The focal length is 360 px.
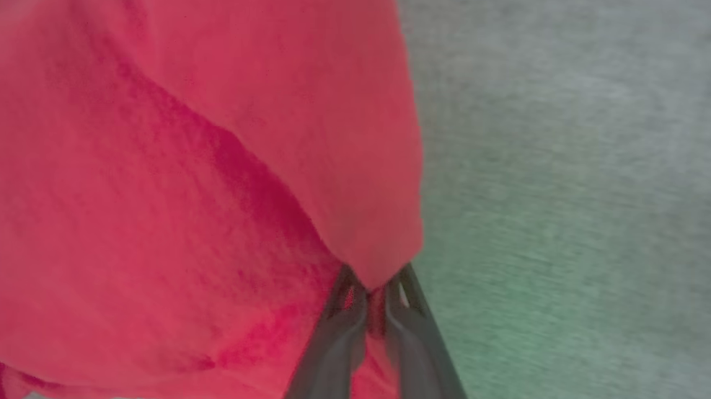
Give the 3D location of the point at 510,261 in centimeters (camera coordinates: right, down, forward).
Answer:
(4.8, 1.9, 10.8)

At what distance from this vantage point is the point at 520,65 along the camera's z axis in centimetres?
10.1

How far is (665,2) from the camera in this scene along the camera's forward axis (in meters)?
0.09

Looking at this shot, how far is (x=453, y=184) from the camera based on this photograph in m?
0.11

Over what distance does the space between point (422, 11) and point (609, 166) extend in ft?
0.23

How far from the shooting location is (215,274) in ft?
0.38

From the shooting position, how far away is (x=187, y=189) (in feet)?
0.37

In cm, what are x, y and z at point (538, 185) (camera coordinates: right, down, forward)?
(5.4, -0.4, 10.3)

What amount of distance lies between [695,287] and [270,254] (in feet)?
0.42

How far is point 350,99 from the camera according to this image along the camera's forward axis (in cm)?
10.1

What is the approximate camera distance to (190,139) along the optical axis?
11.2cm

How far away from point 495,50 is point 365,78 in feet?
0.13

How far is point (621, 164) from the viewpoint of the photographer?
98 millimetres

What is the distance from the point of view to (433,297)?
11.5cm

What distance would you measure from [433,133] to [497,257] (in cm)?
4.3

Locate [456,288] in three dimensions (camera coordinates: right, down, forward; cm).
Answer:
(3.3, 2.9, 11.3)

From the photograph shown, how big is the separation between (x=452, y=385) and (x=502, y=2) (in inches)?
4.00
